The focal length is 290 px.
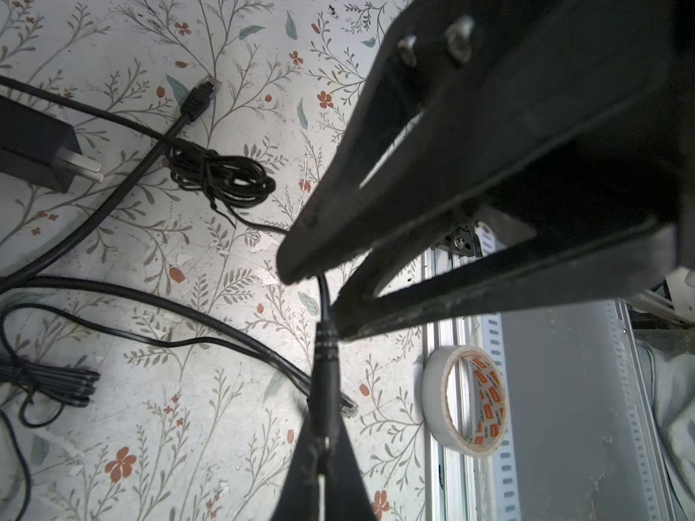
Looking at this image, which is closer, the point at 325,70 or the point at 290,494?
the point at 290,494

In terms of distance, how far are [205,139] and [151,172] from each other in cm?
4.8

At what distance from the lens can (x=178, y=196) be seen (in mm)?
195

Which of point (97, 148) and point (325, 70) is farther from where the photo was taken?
point (325, 70)

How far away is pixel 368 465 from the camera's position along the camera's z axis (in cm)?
23.4

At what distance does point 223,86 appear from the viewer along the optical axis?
0.234 metres

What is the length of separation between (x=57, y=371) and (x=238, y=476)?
0.384ft

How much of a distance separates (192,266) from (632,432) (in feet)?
2.303

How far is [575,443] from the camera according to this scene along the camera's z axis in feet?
1.357

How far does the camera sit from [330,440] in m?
0.075

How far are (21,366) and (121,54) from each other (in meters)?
0.196

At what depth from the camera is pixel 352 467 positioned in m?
0.070

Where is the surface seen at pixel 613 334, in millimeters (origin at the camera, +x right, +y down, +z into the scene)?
(469, 124, 566)

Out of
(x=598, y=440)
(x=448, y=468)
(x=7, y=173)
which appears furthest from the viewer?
(x=598, y=440)

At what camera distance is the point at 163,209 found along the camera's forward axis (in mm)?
188

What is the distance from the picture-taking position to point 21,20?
0.164 metres

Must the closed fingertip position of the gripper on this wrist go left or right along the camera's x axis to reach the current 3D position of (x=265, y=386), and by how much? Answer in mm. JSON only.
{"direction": "left", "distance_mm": 49}

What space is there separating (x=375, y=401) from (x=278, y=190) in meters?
0.186

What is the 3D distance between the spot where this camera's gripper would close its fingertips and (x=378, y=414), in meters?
0.176

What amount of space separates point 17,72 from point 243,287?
0.592 feet

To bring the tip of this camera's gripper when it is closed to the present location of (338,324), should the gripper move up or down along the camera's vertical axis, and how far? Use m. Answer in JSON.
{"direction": "up", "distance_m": 0.033}

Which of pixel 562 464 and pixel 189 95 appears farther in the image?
pixel 562 464

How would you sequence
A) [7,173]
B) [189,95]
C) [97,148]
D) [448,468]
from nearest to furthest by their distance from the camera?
[7,173], [97,148], [189,95], [448,468]

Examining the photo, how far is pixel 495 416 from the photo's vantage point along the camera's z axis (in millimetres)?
303

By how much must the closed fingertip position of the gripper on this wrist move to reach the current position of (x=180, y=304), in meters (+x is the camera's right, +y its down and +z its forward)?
(-0.096, -0.025, 0.081)

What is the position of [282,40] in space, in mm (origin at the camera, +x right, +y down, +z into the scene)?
(-65, -202, 282)

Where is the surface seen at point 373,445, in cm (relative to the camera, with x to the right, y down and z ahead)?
(2.0, 14.1, 24.1)
